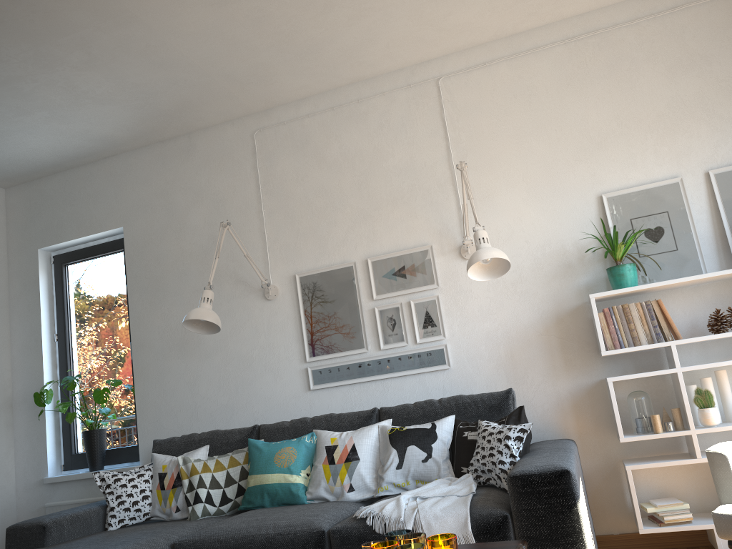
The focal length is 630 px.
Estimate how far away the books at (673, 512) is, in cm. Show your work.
Edge pixels: (651, 513), (690, 512)
True size ≈ 18.0 cm
Size in pixels = √((690 - 651)² + (513 - 512)²) = 39 px
Distance = focal length · true size / size in pixels = 630 · 18.0 / 39 = 290.8 cm
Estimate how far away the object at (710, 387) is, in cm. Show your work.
Edge pixels: (707, 377), (718, 422)
True size ≈ 21.7 cm
Size in pixels = √((718 - 707)² + (422 - 377)²) = 46 px
Distance = focal length · true size / size in pixels = 630 · 21.7 / 46 = 297.2 cm
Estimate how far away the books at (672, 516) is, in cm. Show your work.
Edge pixels: (652, 515), (690, 512)
True size ≈ 17.3 cm
Size in pixels = √((690 - 652)² + (515 - 512)²) = 38 px
Distance = focal length · true size / size in pixels = 630 · 17.3 / 38 = 286.8 cm
